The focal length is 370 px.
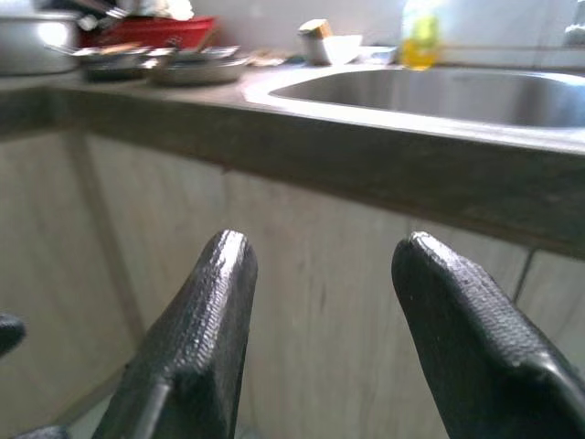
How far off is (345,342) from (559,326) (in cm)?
26.1

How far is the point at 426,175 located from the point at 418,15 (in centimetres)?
53.9

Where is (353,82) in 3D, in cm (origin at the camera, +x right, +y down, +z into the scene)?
(12.6, -26.9, 74.6)

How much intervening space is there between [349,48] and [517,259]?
631 mm

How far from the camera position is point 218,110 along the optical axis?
0.454 metres

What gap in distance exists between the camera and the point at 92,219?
0.841m

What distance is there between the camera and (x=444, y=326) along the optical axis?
73 millimetres

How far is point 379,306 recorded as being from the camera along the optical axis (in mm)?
448

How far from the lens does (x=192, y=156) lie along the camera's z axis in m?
0.539

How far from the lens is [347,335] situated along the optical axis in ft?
1.660

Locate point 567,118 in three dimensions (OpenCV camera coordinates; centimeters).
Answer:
(43.0, -15.3, 57.4)

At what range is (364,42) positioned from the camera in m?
0.860

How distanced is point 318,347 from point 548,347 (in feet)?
1.738

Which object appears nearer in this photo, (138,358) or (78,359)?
(138,358)

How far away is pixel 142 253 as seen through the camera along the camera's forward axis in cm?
81.8

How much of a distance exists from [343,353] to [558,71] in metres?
0.613

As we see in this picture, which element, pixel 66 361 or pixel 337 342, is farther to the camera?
pixel 66 361

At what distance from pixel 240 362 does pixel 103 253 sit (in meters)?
0.915

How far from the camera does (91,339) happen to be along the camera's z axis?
91.9 centimetres

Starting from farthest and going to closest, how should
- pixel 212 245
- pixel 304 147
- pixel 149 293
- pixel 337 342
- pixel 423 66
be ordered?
1. pixel 149 293
2. pixel 423 66
3. pixel 337 342
4. pixel 304 147
5. pixel 212 245

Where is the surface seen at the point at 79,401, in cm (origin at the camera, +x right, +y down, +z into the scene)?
(-53.2, 46.5, 94.1)

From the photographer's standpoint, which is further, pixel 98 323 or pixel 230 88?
pixel 98 323

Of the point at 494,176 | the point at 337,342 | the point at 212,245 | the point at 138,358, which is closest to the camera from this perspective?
the point at 138,358
